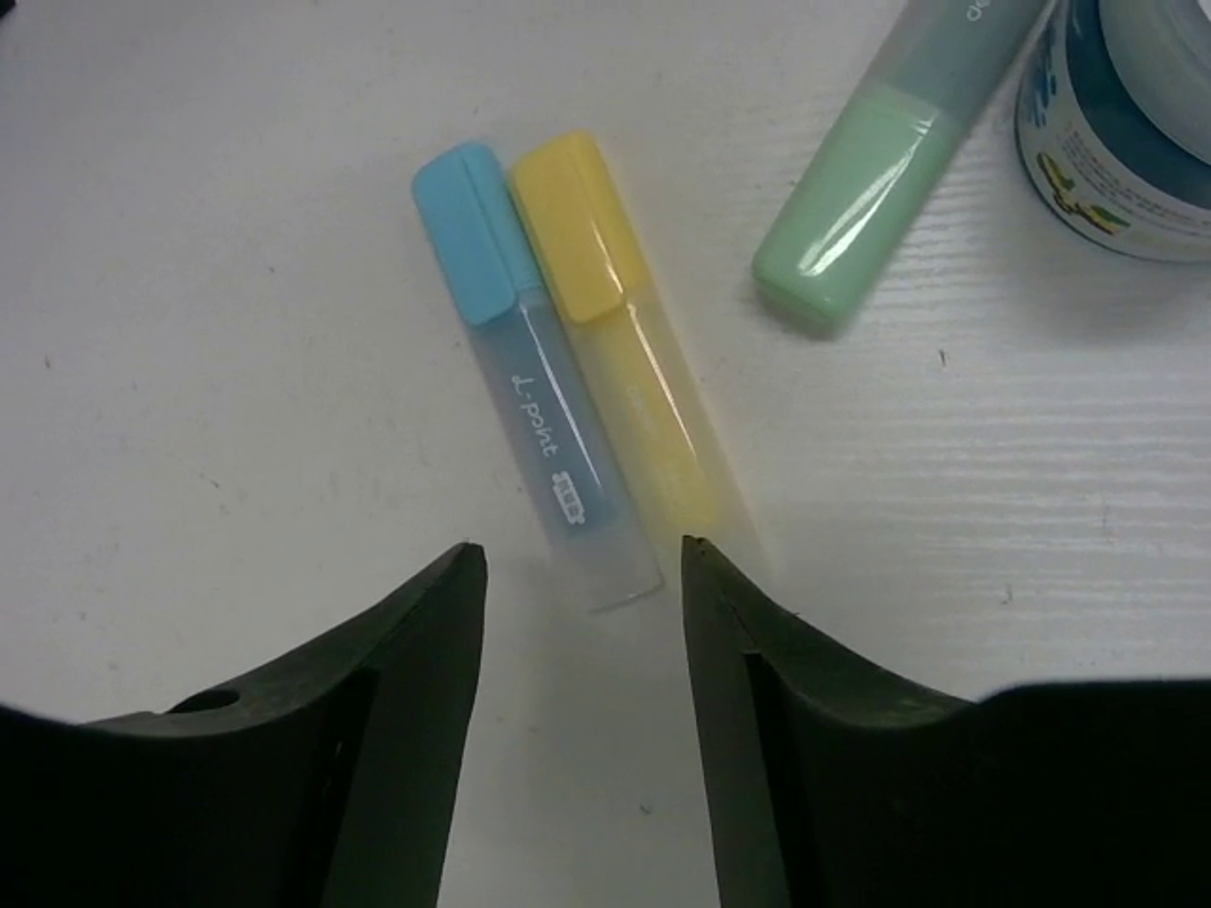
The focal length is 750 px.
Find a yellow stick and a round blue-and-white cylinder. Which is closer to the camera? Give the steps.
Yellow stick: pixel (625, 360), depth ~ 16.9 cm
Round blue-and-white cylinder: pixel (1126, 114), depth ~ 10.7 cm
Compare the depths: 10.7 < 16.9
Answer: round blue-and-white cylinder
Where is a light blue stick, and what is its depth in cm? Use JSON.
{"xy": [530, 398], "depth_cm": 17.6}
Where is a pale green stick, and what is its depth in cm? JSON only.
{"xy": [871, 190], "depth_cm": 14.7}
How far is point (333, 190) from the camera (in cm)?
20.5
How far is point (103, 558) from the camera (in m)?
0.240
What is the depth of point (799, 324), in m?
0.169
